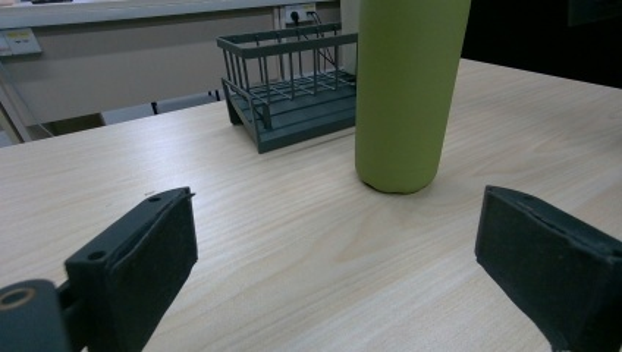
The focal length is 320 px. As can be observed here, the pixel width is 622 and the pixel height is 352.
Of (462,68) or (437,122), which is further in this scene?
(462,68)

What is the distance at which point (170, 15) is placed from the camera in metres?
1.330

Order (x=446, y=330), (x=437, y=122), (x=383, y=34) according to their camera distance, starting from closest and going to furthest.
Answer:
(x=446, y=330)
(x=383, y=34)
(x=437, y=122)

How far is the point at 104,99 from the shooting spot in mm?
1380

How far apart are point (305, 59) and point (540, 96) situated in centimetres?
142.2

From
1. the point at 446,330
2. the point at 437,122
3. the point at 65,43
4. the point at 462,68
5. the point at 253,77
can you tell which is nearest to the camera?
the point at 446,330

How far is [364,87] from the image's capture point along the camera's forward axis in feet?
0.747

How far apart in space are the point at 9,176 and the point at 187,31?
4.211 feet

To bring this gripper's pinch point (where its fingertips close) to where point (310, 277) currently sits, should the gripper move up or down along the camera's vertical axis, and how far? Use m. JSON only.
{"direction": "down", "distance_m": 0.054}

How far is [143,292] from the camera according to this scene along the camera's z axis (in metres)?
0.068

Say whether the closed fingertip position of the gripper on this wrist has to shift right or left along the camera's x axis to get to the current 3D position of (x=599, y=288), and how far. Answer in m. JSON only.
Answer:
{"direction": "right", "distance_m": 0.043}

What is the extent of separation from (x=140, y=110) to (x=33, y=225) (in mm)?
2176

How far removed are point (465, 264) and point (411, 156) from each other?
0.084 meters

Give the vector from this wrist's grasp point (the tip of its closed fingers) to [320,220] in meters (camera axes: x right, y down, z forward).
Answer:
(-0.002, 0.026, 0.123)

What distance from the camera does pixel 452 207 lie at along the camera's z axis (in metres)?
0.243

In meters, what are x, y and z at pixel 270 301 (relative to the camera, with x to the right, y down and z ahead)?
(-0.023, 0.070, 0.178)

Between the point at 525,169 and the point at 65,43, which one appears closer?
the point at 525,169

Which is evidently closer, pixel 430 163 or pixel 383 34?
pixel 383 34

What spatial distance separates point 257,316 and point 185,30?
1506mm

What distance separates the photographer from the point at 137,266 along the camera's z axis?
0.066 m

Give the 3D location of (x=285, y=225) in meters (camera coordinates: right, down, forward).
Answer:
(-0.019, 0.036, 0.234)

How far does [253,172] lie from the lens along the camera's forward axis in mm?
299

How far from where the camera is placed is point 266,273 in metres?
0.196

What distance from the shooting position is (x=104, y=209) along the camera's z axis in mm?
259

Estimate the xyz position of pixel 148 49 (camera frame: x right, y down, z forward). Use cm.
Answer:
(-69.6, -54.6, 135.9)

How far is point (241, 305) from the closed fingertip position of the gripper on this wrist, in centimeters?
10.2

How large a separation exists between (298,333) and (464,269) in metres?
0.107
